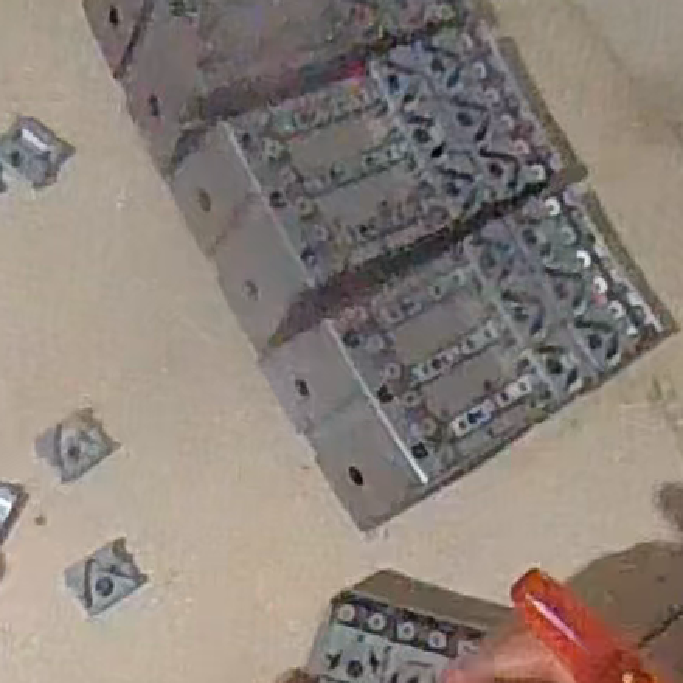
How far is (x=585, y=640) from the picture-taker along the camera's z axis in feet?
1.095

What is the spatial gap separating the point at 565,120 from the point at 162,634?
29.4cm

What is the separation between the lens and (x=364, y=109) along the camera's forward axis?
479 millimetres

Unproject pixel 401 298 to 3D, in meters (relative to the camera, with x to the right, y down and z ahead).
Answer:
(0.023, -0.017, 0.463)

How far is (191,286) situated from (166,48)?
0.321 feet

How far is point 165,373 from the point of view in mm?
496

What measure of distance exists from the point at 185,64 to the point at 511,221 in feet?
0.484

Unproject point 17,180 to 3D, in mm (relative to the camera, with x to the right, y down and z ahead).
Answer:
(-142, -70, 503)

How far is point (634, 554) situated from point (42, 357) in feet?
0.893

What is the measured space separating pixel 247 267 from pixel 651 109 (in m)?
0.208

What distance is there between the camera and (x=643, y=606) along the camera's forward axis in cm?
50.2

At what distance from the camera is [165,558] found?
1.585 feet

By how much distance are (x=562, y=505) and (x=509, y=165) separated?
14.9cm

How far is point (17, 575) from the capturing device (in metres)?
0.473

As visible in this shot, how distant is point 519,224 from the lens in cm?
48.9

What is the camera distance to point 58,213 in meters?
0.505

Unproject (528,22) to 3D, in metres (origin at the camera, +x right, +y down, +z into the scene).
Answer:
(0.085, -0.146, 0.553)

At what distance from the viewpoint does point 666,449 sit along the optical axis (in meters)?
0.520
